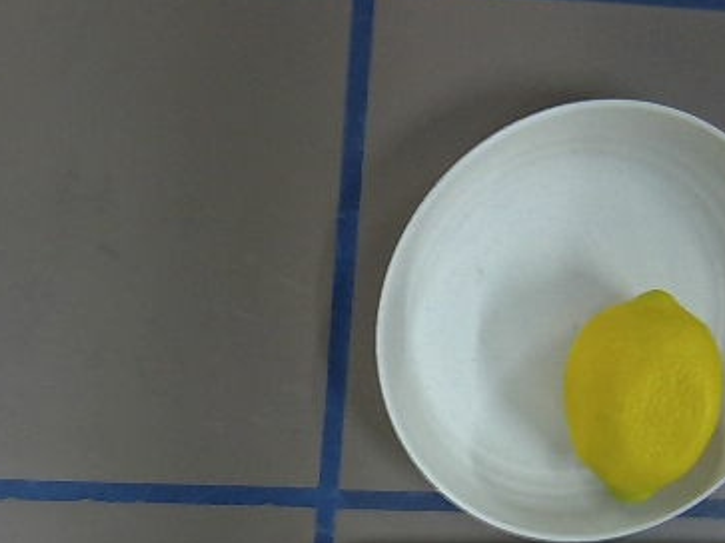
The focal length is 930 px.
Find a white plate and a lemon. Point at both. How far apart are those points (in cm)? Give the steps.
White plate: pixel (588, 204), depth ≈ 42.2 cm
Lemon: pixel (646, 368), depth ≈ 38.7 cm
Difference in the image plane ≈ 7.6 cm
Depth difference = 42.2 − 38.7 = 3.5 cm
Total distance = √(difference in the image plane² + depth difference²) = √(7.6² + 3.5²) = 8.4 cm
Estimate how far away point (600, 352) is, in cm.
40.2
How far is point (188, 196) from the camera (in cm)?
41.4
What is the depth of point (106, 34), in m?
0.398
